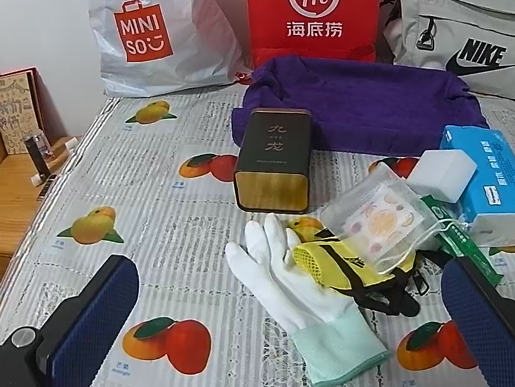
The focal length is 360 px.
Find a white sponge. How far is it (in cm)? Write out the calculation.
Position in the image: (439, 174)
Opposite edges: (428, 194), (458, 149)
Size in the image = sqrt((458 - 428)**2 + (194 - 149)**2) = 54 px
Actual size ~ 5.7 cm
Depth = focal length * actual size / size in the image = 360 * 5.7 / 54 = 38.0 cm
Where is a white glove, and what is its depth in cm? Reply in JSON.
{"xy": [338, 345], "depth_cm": 27.6}
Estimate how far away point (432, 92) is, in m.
0.601
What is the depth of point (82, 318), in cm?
7.2
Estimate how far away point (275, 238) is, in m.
0.351
